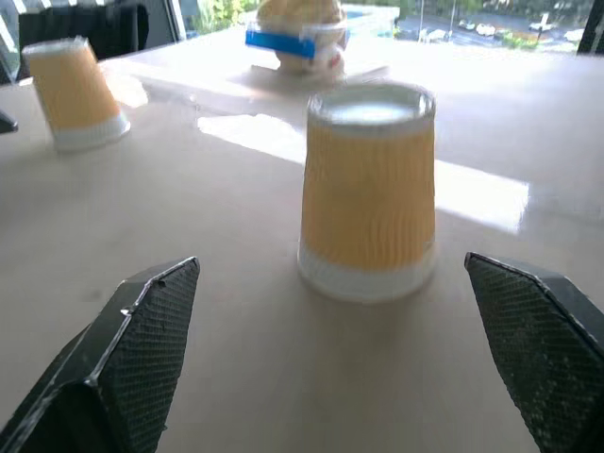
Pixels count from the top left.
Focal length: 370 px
Is the distance from the camera to pixel (227, 179) smaller than the distance from the camera to the upside-down paper cup at pixel (370, 188)? Reply YES or NO.
Answer: NO.
How far back from the lens is pixel (536, 390)?
Answer: 0.072 m.
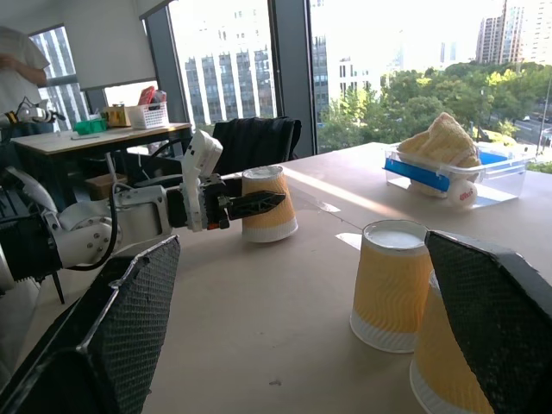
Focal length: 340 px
Is the distance from the camera to pixel (395, 366) smaller than the distance from the camera to pixel (147, 272)? Reply YES or NO.
Answer: NO.
How far back from the lens is pixel (130, 293)?
Answer: 0.069 m.
